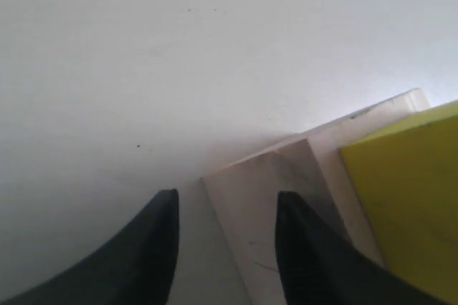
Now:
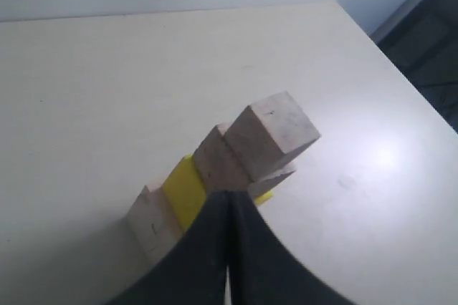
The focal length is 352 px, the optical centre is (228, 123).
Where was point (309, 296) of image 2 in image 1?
on the gripper
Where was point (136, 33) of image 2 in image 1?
out of view
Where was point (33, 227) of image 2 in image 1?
[181, 136]
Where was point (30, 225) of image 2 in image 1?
[177, 132]
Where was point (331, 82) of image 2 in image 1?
out of view
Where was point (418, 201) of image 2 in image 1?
out of view
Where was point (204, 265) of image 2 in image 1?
on the gripper
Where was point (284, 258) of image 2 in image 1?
on the gripper
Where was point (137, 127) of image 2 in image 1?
[330, 26]
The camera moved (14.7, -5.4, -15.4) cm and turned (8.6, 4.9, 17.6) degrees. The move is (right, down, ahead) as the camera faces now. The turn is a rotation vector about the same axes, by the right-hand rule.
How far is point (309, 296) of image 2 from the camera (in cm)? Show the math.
Same point in image 1: it moves with the camera, so can't triangulate
Depth ≈ 6.3 cm
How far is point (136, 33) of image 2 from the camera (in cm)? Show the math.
Same point in image 1: out of view, so can't triangulate
Depth ≈ 52.6 cm
